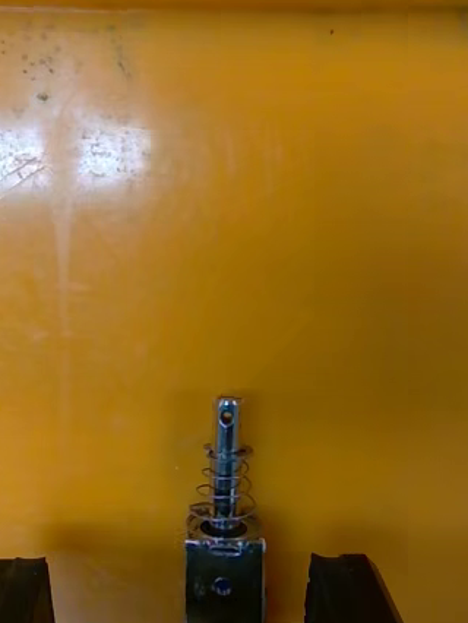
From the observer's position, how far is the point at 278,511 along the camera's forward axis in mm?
113

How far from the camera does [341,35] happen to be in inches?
4.04

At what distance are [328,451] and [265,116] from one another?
0.064m

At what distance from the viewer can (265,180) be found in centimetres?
10.5

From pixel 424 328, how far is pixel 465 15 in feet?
0.183

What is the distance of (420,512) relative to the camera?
115 millimetres

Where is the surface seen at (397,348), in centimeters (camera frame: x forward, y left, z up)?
(11.0, -3.0, -0.7)

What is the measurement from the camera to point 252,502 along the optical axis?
11.3 centimetres

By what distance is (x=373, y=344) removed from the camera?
0.110m

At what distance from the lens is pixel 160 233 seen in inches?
4.13

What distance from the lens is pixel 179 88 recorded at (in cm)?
10.2

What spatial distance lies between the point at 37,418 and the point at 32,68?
0.065 m

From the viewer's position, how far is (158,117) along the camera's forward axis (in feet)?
0.336

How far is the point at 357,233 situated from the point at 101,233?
0.154 feet

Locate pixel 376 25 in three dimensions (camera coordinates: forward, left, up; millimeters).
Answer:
(103, -25, 51)

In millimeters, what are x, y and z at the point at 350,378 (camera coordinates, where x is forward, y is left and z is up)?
(111, -22, -12)
